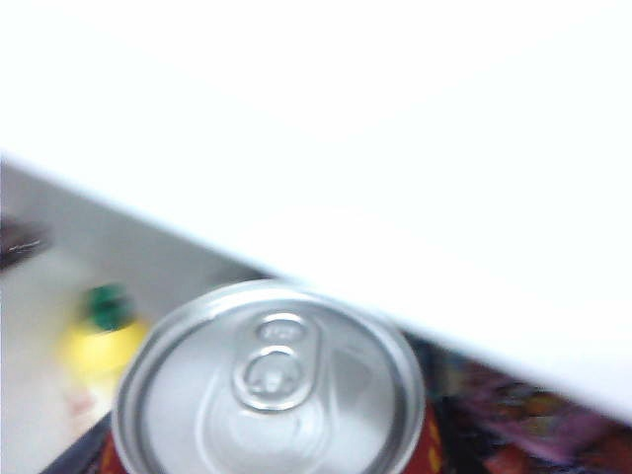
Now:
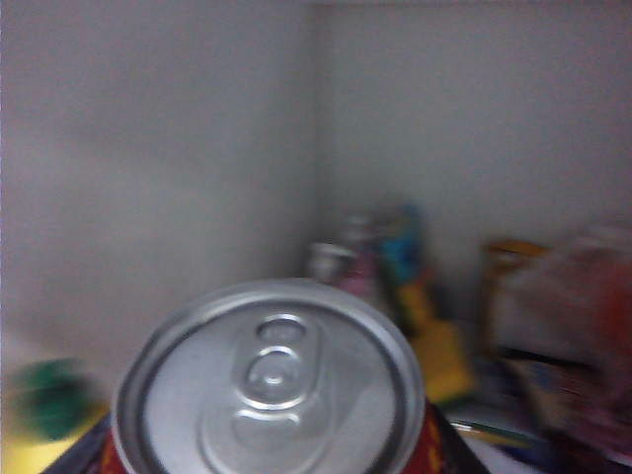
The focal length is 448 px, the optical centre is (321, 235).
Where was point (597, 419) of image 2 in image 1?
[479, 397]
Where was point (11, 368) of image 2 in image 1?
[78, 287]
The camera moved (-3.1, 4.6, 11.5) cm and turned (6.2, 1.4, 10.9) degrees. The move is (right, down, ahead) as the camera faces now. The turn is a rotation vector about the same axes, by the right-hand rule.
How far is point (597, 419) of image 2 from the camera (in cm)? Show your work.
In image 1: (479, 397)
Lens distortion: small
Corrected for the turn = (479, 397) rotated by (-6.2, -1.4, -10.9) degrees = (507, 419)
Parallax in x = 507 − 597 = -90 px
Pixels from centre = 507 − 321 = 186 px
Depth = (focal length × move right − pixels from centre × move ahead) ÷ parallax = (448 × (-3.1) − 186 × 11.5) ÷ (-90) = (-1388.8 − 2139) ÷ (-90) = -3527.8 ÷ (-90) = 39.2 cm
